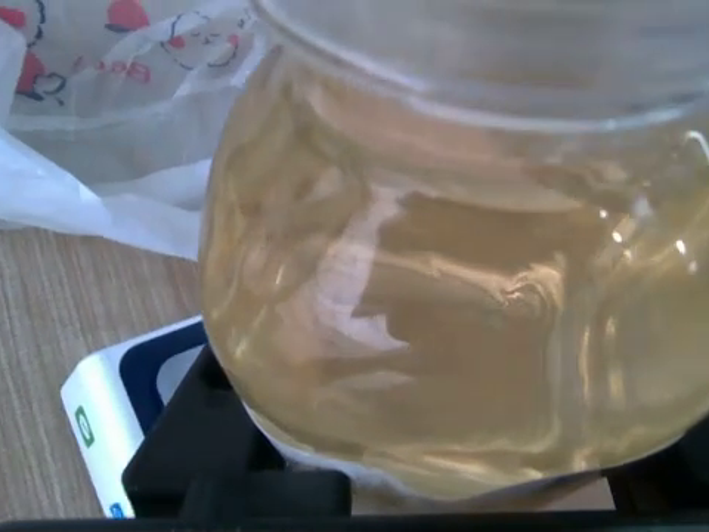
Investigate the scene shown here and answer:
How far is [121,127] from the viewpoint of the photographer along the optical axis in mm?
328

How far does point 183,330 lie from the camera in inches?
8.50

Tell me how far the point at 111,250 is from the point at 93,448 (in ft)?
0.428

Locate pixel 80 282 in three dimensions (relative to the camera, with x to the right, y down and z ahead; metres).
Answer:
(-0.151, 0.009, 0.274)

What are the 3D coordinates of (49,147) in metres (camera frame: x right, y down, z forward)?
(-0.177, -0.069, 0.289)

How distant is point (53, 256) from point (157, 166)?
0.286 feet

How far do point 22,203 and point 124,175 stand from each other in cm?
9.6

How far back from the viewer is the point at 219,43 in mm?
395

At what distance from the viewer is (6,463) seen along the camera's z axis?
22.2 centimetres

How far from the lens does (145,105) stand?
346mm

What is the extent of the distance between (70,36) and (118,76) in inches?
1.55

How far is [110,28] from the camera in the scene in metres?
0.356

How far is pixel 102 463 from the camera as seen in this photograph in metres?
0.194

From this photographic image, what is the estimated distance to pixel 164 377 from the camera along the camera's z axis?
0.210 m

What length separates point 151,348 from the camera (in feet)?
0.689

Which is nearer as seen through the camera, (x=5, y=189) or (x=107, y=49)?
(x=5, y=189)

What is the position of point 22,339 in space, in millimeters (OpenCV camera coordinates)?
(-164, 36, 248)

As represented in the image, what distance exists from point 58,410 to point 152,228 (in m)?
0.099
